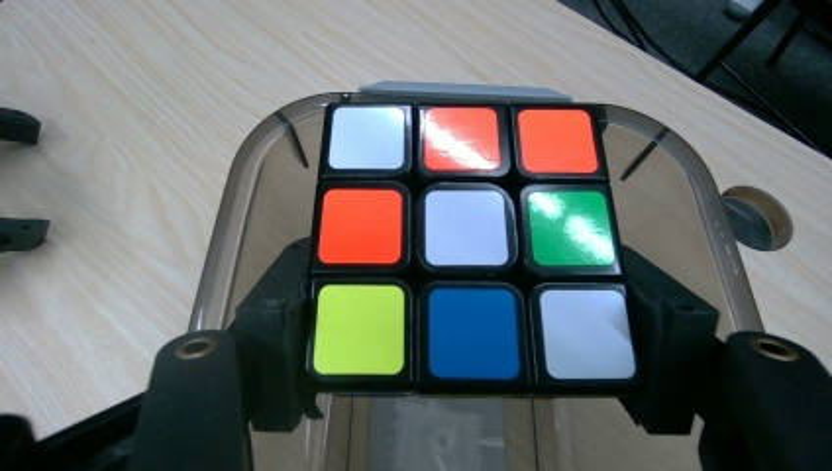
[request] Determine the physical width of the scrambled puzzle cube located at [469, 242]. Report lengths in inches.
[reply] 2.3 inches
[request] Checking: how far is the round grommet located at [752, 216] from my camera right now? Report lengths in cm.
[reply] 30.7 centimeters
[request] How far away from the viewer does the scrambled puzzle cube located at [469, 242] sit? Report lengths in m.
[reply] 0.080 meters
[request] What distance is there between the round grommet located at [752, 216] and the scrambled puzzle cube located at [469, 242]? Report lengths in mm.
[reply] 327 millimeters
